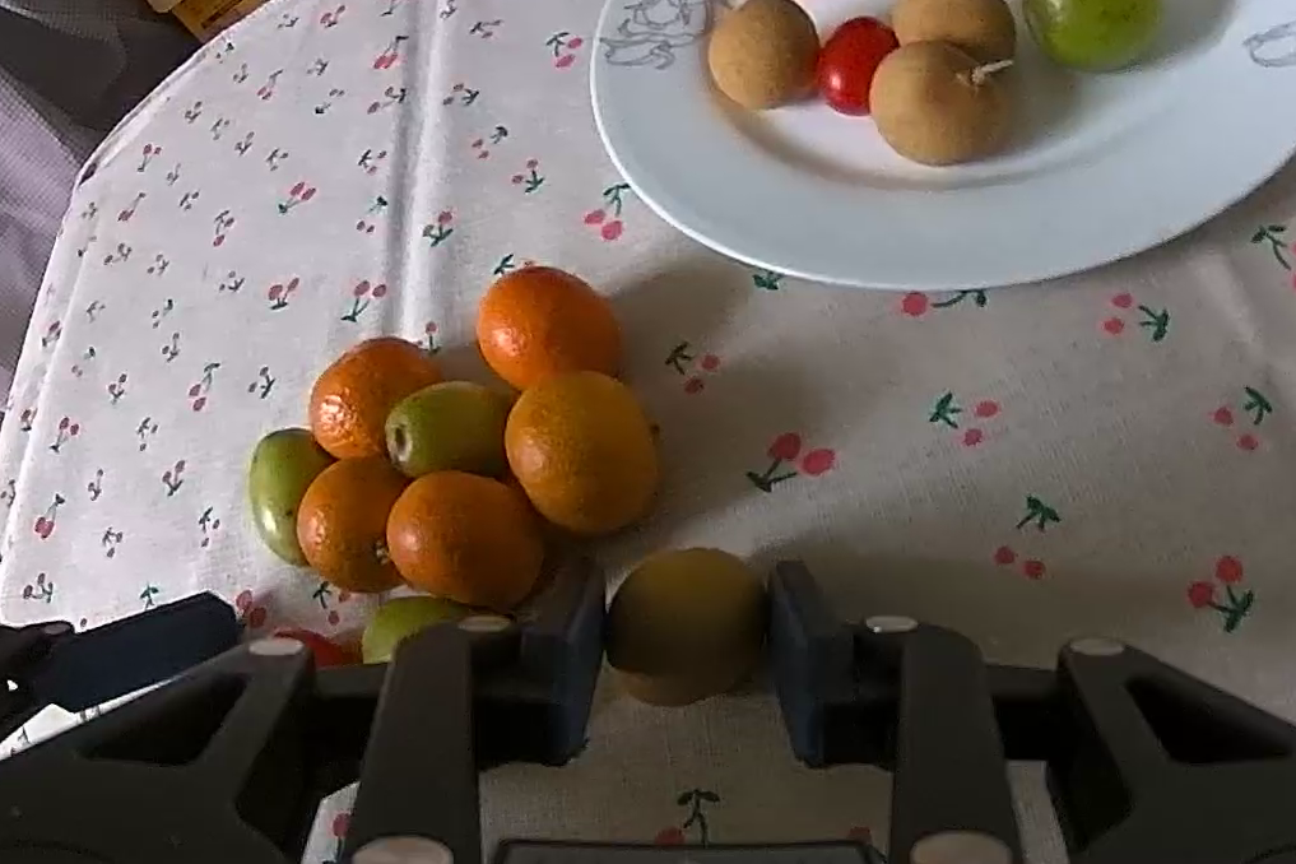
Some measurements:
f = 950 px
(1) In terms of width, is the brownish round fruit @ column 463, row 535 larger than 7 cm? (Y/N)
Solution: N
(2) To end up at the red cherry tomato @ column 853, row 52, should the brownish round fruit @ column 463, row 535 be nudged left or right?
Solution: right
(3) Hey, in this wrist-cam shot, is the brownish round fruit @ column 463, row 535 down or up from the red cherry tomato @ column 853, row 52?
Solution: down
